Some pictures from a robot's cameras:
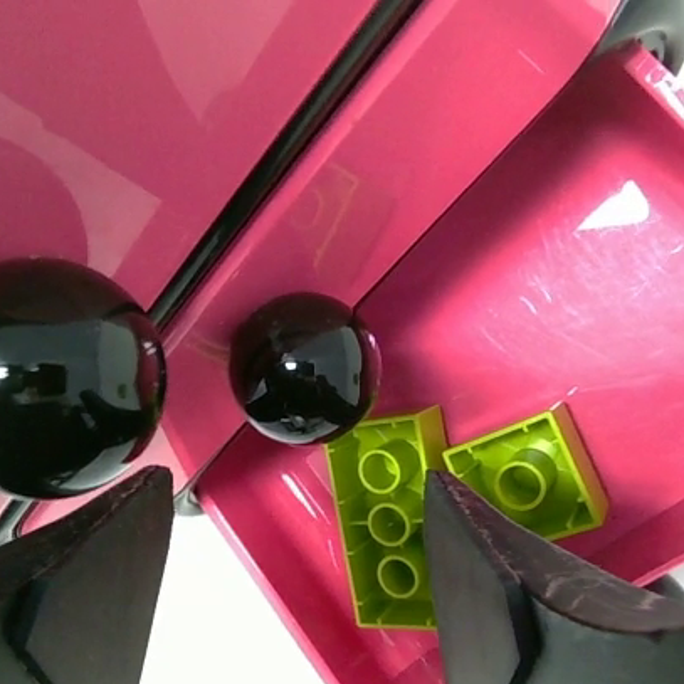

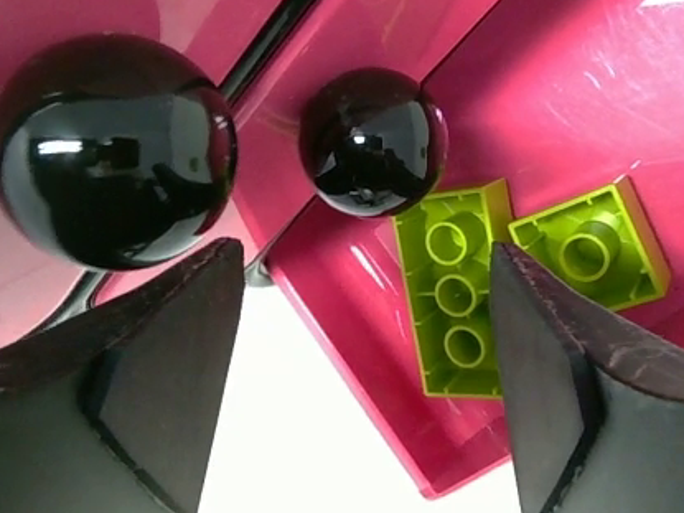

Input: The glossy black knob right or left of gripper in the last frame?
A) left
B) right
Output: A
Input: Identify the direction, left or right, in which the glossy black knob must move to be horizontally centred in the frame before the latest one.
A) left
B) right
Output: B
